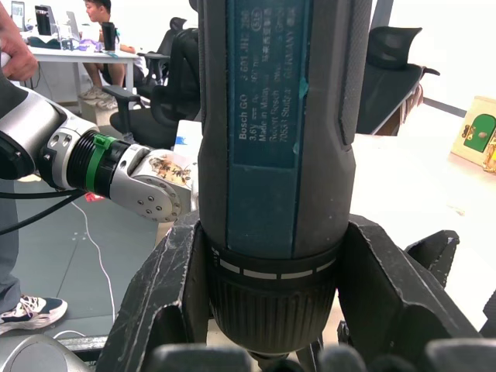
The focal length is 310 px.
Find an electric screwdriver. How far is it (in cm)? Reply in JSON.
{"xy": [283, 61], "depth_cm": 5.8}
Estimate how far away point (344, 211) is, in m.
0.071
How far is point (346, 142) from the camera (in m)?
0.065
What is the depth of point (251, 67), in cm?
6.0
